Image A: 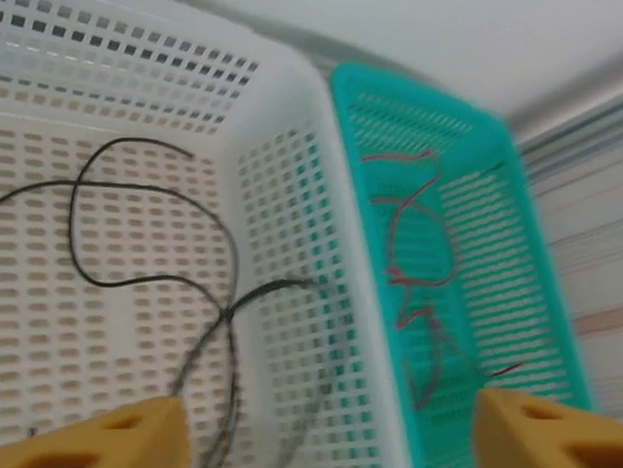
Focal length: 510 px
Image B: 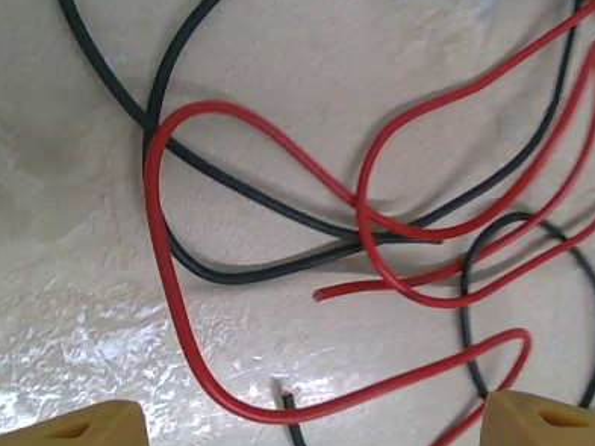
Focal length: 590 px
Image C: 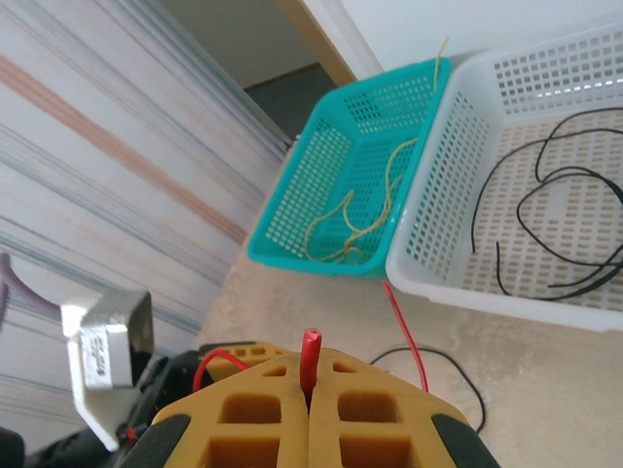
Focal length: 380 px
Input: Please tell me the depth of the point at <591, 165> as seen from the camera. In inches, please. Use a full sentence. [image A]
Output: The estimated depth of the point at <591, 165> from the camera is 26.7 in.
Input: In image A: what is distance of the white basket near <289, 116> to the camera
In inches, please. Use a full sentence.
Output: Measured from the camera, the white basket near <289, 116> is 15.1 in away.
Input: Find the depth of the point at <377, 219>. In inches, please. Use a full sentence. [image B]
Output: In camera coordinates, the point at <377, 219> has a depth of 7.0 in.
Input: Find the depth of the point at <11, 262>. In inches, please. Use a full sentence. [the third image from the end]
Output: The image puts the point at <11, 262> at a depth of 11.9 in.
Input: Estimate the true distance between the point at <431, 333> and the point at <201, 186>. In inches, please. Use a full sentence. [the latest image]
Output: Measured in 3D, the distance from the point at <431, 333> to the point at <201, 186> is 22.2 in.
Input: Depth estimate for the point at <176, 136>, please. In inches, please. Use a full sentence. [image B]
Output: The distance from the camera to the point at <176, 136> is 6.0 in.
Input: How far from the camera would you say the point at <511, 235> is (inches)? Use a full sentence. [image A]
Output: From where the picture was taken, the point at <511, 235> is about 20.9 in away.
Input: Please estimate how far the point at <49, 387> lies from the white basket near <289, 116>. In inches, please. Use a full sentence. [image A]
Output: The estimated distance from the white basket near <289, 116> to the point at <49, 387> is 9.5 in.
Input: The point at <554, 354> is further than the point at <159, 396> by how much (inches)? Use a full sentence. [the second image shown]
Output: From the viewpoint, the point at <554, 354> is farther than the point at <159, 396> by approximately 2.5 in.
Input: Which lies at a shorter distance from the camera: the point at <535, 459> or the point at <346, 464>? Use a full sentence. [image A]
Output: Of the point at <535, 459> and the point at <346, 464>, the camera is closer to the point at <535, 459>.
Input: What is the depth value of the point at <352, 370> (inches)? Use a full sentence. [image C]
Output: The z-distance from the camera to the point at <352, 370> is 3.2 in.
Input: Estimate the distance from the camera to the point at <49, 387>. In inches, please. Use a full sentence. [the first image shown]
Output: The point at <49, 387> is at a depth of 11.5 in.
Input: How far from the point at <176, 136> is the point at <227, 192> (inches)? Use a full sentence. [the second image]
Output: The distance separating the point at <227, 192> and the point at <176, 136> is roughly 0.8 in.
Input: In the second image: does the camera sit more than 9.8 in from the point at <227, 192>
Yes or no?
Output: no
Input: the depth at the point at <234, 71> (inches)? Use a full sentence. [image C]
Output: The z-distance from the camera to the point at <234, 71> is 131.8 in.
